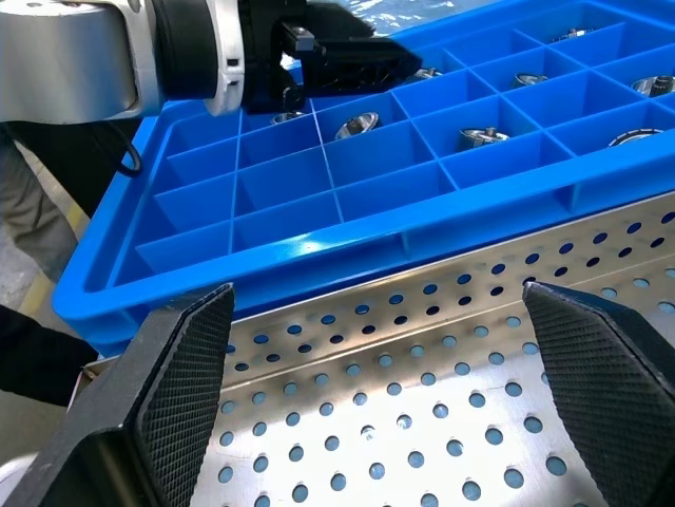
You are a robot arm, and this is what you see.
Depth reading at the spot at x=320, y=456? about 168 millimetres
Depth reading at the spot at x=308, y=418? about 180 millimetres
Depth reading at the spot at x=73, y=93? about 165 millimetres
